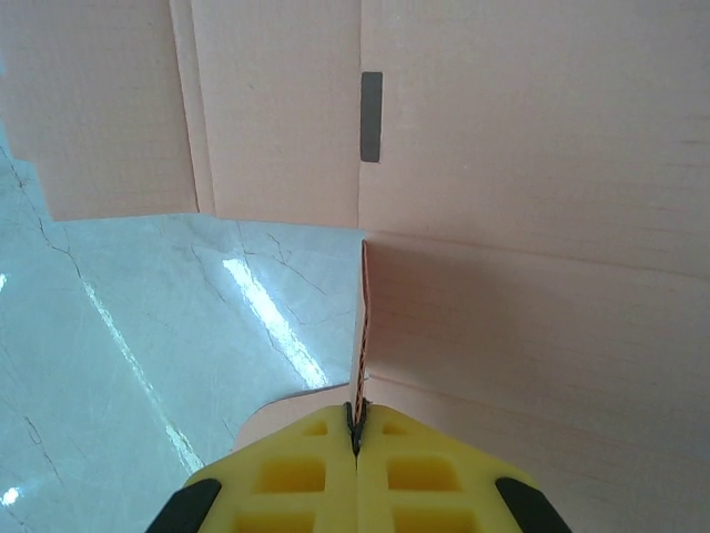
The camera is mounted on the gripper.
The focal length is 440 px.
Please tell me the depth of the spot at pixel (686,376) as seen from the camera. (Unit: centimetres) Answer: 9.5cm
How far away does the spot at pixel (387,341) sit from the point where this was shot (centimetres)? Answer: 11.9cm
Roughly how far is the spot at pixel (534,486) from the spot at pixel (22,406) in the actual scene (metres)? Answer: 0.200m
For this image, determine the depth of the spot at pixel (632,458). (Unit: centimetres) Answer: 9.9cm
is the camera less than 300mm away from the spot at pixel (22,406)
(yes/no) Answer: yes
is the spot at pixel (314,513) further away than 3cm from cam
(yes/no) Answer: yes
